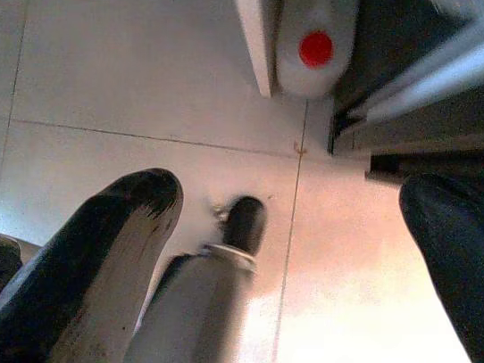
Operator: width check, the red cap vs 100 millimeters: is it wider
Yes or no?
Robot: No.
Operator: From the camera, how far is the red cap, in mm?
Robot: It's 465 millimeters away.
